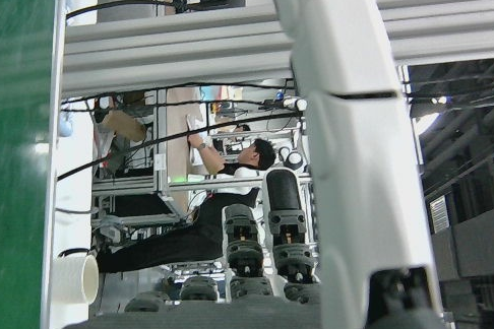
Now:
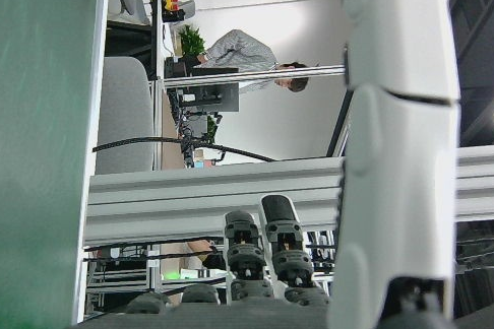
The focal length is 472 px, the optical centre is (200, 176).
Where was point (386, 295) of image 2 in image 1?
on the gripper
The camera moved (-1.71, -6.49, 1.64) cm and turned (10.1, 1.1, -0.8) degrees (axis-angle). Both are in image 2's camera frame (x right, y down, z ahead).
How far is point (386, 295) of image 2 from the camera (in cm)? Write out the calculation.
Same point in image 1: it moves with the camera, so can't triangulate
Estimated depth: about 6.5 cm
